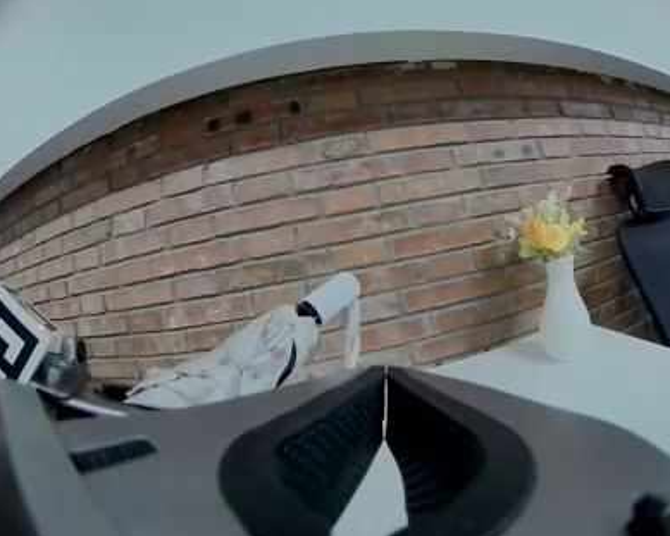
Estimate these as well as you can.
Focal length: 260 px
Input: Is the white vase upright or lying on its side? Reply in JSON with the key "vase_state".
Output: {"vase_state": "upright"}
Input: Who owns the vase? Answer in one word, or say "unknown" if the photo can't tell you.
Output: Unknown
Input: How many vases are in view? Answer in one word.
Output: One
Input: the umbrella @ [245, 350] vs the spot at pixel [376, 333], which is further away
Output: The spot at pixel [376, 333] is more distant.
